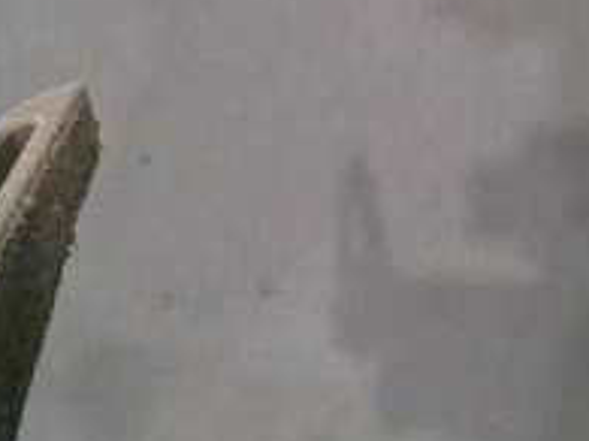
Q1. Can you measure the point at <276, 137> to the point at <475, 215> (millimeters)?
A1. About 66 millimeters.

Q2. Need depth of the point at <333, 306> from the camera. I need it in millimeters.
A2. About 306 millimeters.

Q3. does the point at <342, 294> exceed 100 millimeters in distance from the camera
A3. Yes.

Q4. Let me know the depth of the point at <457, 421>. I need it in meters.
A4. About 0.300 meters.

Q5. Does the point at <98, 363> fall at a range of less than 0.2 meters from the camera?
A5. No.

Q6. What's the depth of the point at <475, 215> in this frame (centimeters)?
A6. About 29.2 centimeters.

